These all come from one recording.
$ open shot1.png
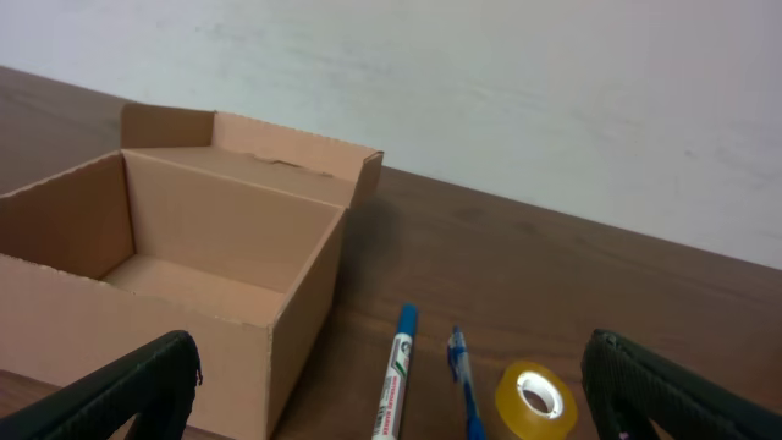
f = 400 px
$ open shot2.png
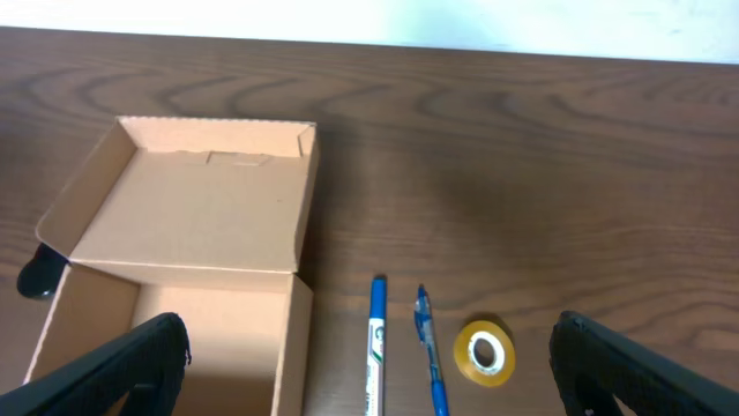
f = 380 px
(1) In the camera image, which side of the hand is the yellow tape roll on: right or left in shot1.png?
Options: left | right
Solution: right
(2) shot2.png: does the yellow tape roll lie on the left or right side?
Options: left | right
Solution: right
